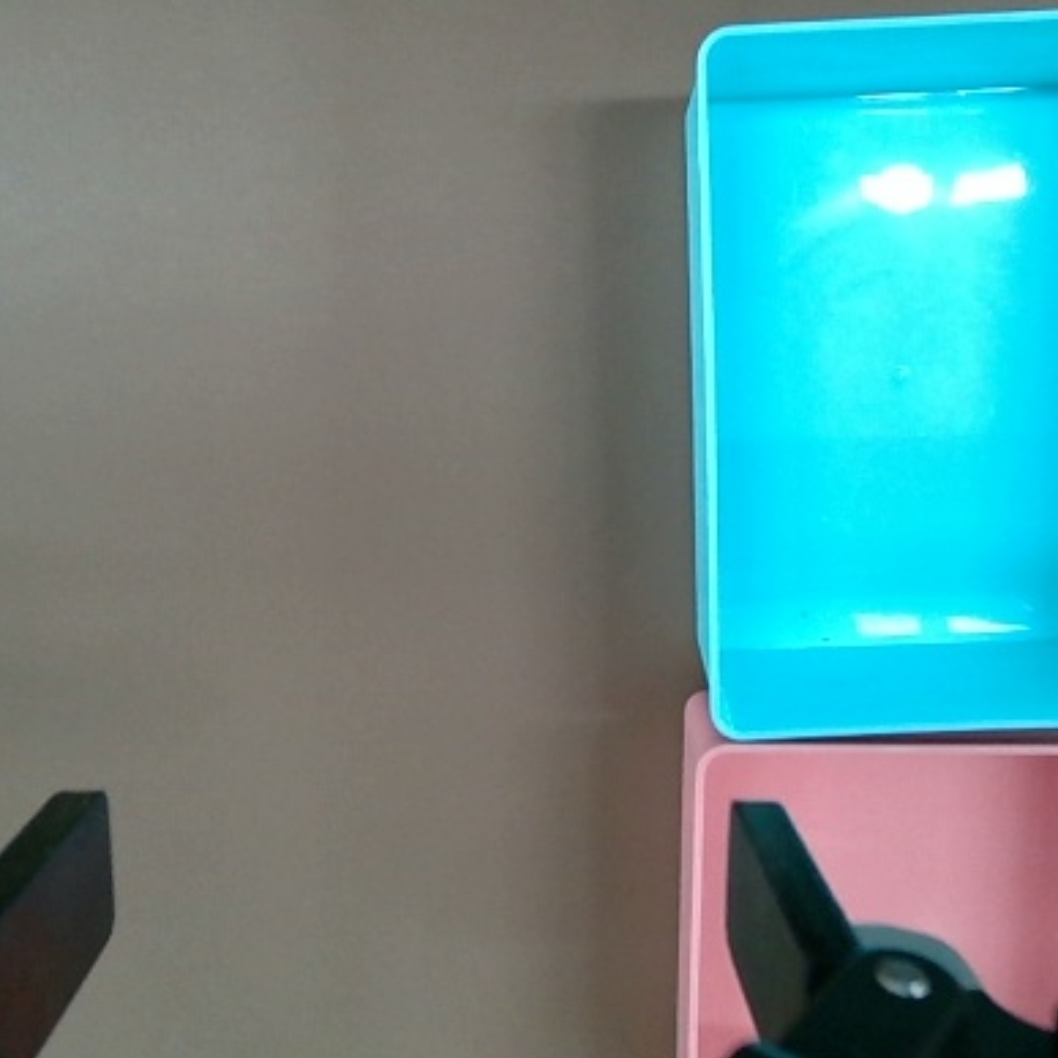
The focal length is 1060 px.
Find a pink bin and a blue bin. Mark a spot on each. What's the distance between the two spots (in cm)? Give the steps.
Pink bin: at (1051, 857), depth: about 58.9 cm
Blue bin: at (972, 224), depth: about 55.6 cm
Offset across the image: about 35.4 cm
Depth offset = 58.9 - 55.6 = 3.3 cm
Distance = sqrt(offset across the image^2 + depth offset^2) = sqrt(35.4^2 + 3.3^2) = 35.6 cm
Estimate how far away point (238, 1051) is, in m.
0.618
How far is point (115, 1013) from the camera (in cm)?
61.8
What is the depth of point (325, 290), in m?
0.569
